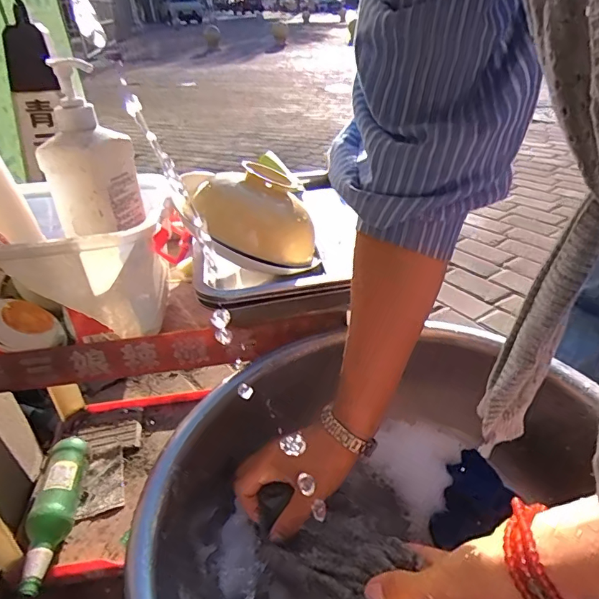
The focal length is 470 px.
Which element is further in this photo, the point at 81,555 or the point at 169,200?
the point at 81,555

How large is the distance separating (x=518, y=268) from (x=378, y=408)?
124.2 centimetres

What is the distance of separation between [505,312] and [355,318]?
1.055 metres

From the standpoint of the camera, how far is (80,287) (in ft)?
1.567

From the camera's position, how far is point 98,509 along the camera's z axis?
82.6cm

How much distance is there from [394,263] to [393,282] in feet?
0.052

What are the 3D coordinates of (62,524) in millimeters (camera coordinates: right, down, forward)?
(-387, 368, 771)

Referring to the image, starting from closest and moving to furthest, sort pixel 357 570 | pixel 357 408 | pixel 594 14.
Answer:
1. pixel 594 14
2. pixel 357 570
3. pixel 357 408

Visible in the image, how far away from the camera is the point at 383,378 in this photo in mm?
396

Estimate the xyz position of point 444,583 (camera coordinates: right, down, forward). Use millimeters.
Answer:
(85, 166, 276)

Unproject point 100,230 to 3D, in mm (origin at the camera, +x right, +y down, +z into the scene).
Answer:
(-238, -83, 563)

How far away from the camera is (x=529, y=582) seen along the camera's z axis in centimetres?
24.5

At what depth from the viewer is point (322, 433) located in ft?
1.347

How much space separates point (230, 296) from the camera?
1.547 feet

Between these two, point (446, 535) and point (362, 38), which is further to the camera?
point (446, 535)

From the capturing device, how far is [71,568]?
2.370 feet

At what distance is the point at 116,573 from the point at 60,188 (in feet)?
1.960

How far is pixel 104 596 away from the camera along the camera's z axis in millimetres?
714

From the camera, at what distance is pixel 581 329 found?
59.9 cm

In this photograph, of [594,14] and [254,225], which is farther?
[254,225]

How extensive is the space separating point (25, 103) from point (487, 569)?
3.763 feet

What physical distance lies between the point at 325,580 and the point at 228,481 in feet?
0.475

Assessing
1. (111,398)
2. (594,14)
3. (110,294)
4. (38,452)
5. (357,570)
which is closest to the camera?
(594,14)
